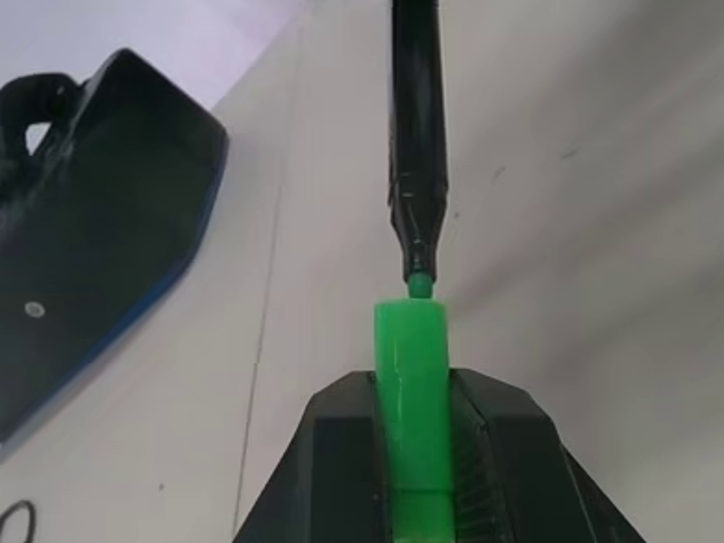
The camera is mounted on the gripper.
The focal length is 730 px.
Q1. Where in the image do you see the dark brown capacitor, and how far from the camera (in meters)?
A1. Not in this picture

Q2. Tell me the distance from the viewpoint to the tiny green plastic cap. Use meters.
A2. About 0.090 meters

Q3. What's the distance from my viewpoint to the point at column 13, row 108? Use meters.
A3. About 0.547 meters

